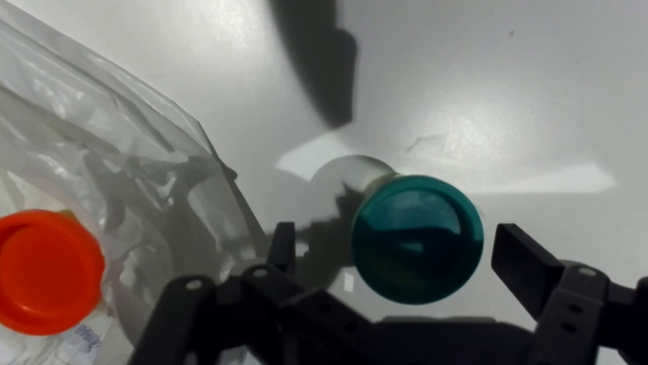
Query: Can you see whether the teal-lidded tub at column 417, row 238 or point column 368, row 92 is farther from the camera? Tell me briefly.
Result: point column 368, row 92
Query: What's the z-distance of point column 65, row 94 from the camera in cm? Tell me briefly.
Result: Somewhere near 16.4cm.
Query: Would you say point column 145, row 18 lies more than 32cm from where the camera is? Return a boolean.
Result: False
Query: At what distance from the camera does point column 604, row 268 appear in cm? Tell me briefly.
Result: Roughly 20.2cm from the viewpoint.
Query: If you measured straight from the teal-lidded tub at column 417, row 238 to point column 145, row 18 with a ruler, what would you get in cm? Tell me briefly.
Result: 16.5cm or so.
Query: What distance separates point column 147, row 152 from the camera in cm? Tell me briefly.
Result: 16.8cm, roughly.
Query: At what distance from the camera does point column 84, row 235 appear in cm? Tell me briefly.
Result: Looks like 14.6cm.
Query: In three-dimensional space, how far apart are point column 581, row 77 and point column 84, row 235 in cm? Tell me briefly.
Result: Somewhere around 23.6cm.
